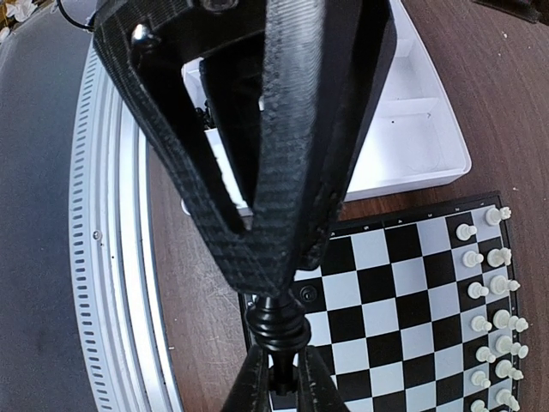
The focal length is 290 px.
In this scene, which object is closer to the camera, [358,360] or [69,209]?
[358,360]

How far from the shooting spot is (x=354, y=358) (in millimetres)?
232

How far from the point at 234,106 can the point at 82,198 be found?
0.33m

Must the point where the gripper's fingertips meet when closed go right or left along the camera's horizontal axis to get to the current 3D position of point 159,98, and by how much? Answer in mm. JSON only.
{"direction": "left", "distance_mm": 29}

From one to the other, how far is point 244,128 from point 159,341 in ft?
0.91

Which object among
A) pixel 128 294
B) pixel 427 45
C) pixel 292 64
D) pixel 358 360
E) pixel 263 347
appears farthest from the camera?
pixel 427 45

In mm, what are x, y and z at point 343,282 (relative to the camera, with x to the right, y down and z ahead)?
(57, 70, 248)

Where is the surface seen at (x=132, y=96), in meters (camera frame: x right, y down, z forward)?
(-0.034, -0.025, 0.059)

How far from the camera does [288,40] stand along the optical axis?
4.0cm

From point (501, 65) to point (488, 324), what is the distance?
0.33 m

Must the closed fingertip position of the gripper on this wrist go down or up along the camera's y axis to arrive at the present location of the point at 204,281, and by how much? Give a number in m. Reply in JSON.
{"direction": "down", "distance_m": 0.023}

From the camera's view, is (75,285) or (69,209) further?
(69,209)

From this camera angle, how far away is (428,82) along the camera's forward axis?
0.27 m

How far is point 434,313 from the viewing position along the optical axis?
0.758 feet

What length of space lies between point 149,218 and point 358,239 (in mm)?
218

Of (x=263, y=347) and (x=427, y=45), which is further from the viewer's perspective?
(x=427, y=45)

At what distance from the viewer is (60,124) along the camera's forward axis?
34.3 cm

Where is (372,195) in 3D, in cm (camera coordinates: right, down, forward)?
(8.8, -0.8, 26.3)

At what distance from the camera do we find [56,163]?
1.080 feet

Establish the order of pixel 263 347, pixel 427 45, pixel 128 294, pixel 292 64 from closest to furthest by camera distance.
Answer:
1. pixel 292 64
2. pixel 263 347
3. pixel 128 294
4. pixel 427 45

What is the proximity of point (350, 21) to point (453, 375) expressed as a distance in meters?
0.31

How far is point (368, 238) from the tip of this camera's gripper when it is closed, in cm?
18.1

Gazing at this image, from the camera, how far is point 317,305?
24.6 cm

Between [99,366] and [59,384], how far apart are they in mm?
99

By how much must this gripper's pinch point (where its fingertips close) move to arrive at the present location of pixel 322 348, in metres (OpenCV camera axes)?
(0.037, 0.075, 0.146)

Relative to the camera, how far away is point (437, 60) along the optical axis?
0.30 m

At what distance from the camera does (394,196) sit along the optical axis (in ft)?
0.90
